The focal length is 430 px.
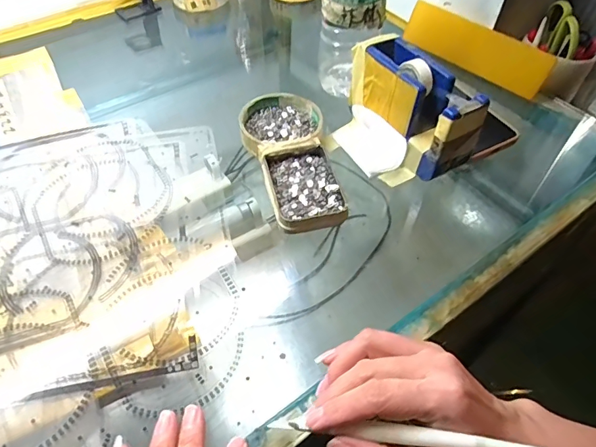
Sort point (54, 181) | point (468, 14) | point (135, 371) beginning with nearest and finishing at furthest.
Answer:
point (135, 371) → point (54, 181) → point (468, 14)

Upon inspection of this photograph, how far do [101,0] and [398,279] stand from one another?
0.566 meters

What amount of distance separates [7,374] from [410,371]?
251 mm

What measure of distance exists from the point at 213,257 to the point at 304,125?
0.186 metres

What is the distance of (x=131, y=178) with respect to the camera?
0.389 m

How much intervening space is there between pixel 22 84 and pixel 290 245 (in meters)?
0.353

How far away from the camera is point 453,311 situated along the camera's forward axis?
33.1 cm

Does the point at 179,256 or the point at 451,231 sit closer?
the point at 179,256

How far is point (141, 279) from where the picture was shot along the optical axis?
316 mm

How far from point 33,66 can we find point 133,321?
37.1cm

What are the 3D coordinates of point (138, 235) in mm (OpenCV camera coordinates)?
(-128, 9, 345)

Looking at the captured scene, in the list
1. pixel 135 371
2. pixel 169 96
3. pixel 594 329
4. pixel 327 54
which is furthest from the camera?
pixel 594 329

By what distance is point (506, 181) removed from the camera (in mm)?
682

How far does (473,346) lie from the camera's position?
1198 mm

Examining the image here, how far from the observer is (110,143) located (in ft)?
1.373

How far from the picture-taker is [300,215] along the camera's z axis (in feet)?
1.213

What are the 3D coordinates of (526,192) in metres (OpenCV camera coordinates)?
(0.354, -0.048, 0.668)

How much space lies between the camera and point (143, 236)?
34.3cm

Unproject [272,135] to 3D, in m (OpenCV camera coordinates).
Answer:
(-0.026, -0.088, 0.434)

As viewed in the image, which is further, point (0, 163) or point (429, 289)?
point (429, 289)

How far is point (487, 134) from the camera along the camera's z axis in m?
0.649

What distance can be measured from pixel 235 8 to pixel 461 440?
2.374ft

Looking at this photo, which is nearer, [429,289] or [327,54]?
[327,54]
